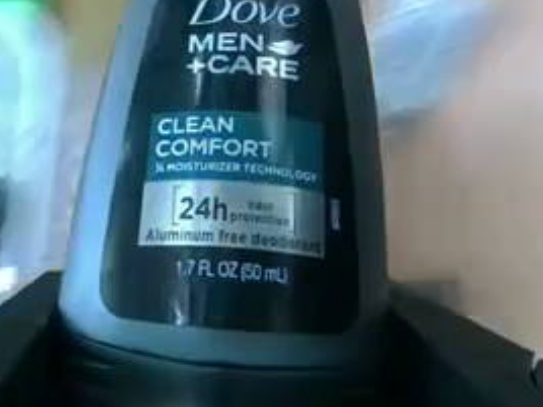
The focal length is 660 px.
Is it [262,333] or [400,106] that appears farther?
[400,106]

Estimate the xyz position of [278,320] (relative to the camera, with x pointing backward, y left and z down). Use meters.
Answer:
(-0.076, 0.000, 0.013)

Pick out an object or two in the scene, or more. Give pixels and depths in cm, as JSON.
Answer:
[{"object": "dark grey Dove deodorant", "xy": [223, 134], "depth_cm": 8.1}]

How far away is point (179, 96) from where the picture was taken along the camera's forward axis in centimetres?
8.3

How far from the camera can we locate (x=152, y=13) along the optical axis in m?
0.091

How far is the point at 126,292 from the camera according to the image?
7.7 centimetres

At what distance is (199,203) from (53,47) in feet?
0.589

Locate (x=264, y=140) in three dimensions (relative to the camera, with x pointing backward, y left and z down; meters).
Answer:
(-0.082, 0.001, -0.008)

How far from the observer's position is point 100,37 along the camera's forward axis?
0.983 ft

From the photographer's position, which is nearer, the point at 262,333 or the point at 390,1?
the point at 262,333

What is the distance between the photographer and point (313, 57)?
8.9 centimetres

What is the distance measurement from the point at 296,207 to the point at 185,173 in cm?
1.4

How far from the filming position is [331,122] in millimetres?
87

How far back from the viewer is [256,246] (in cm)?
7.8

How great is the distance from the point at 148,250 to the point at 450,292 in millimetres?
174

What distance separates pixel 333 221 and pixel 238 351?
0.020 m

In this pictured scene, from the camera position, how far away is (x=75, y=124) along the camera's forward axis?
0.289 m
